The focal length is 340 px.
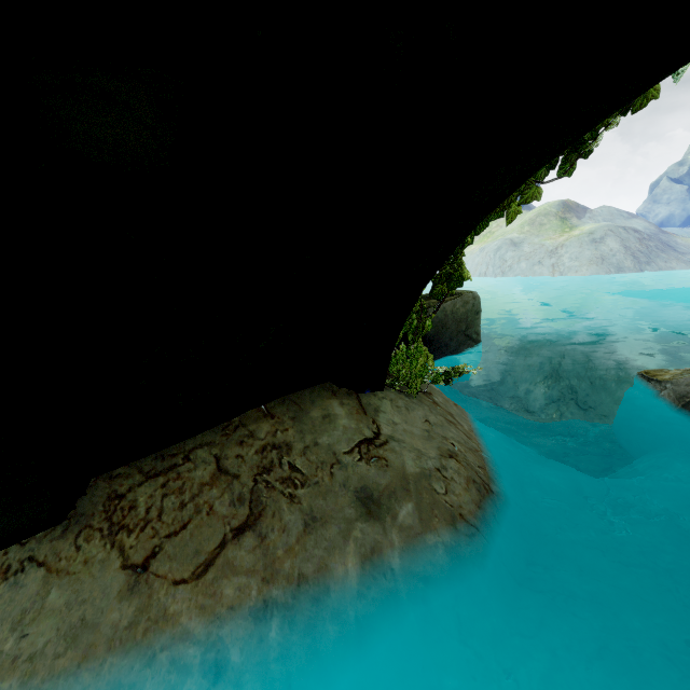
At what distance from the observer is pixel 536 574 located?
129 inches

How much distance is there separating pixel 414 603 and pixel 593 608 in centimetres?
156

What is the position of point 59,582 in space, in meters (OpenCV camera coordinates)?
(-2.17, 1.81, 2.62)

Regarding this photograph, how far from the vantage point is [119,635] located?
244 cm

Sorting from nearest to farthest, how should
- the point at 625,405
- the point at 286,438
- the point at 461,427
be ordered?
1. the point at 286,438
2. the point at 461,427
3. the point at 625,405

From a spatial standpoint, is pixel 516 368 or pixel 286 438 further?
pixel 516 368

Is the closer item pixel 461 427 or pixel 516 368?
pixel 461 427

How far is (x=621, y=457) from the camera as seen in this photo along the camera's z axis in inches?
285

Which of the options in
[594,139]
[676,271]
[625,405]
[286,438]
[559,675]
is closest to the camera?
[594,139]

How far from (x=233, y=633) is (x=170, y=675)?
0.42 metres

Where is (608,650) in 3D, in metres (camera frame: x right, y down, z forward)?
(2.01, 2.33, 2.63)

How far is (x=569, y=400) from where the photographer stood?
22.8 m

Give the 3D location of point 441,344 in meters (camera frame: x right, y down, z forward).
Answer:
(2.39, -0.01, 8.54)

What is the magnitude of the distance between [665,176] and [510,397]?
188 ft

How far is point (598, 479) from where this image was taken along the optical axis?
4.56 metres

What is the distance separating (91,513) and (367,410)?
9.08 ft

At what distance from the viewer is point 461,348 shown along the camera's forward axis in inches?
363

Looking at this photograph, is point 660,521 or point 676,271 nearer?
point 660,521

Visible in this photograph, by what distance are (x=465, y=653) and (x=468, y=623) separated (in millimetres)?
201

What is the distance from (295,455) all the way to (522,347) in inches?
1052

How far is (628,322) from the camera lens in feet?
85.4

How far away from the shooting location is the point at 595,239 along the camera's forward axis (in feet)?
108

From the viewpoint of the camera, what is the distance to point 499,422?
930 centimetres
